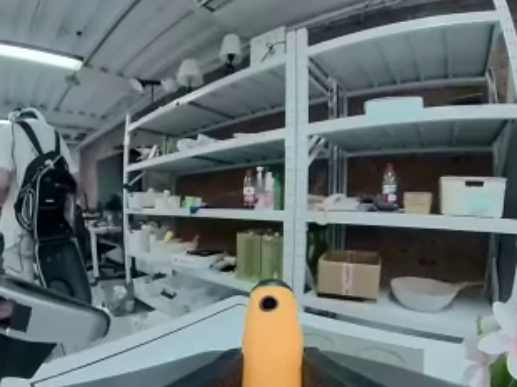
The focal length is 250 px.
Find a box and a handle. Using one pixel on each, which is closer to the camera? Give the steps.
Box: at (346, 274), depth ≈ 110.8 cm
Handle: at (272, 346), depth ≈ 10.0 cm
Depths: 10.0 < 110.8
Closer to the camera: handle
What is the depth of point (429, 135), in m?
1.093
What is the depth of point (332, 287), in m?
1.139
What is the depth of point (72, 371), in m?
0.321
